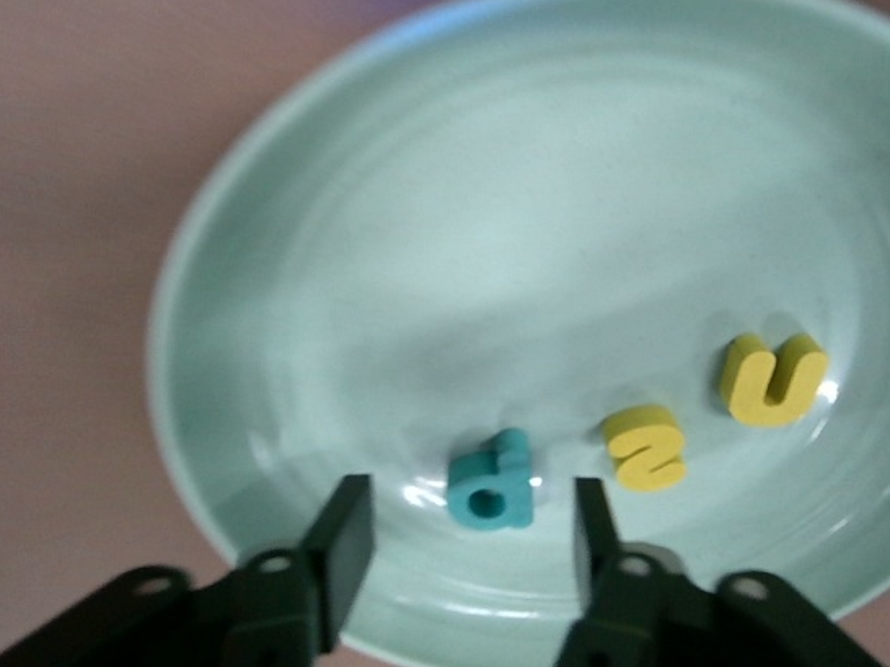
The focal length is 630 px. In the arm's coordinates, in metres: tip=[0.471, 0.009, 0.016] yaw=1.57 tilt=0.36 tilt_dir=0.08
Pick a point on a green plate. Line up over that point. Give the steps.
Green plate: pixel (522, 212)
Going straight down, the gripper lands at: (476, 493)
Offset right in the image ≈ 0.013 m
Offset up in the image ≈ 0.078 m
Image right, in the arm's axes = (cos(yaw), sin(yaw)) = (cos(1.57), sin(1.57)) = (0.001, 1.000)
Image up, in the arm's axes = (-sin(yaw), cos(yaw)) = (-1.000, 0.001)
Move = offset right × image right + offset up × image up = 0.013 × (0.001, 1.000) + 0.078 × (-1.000, 0.001) = (-0.078, 0.013) m
New position = tip + move = (0.471, 0.009) + (-0.078, 0.013) = (0.393, 0.022) m
Length of the move = √((-0.078)² + 0.013²) = 0.079 m
Lined up before the move (within 0.02 m)? 0.079 ≥ 0.02, so no
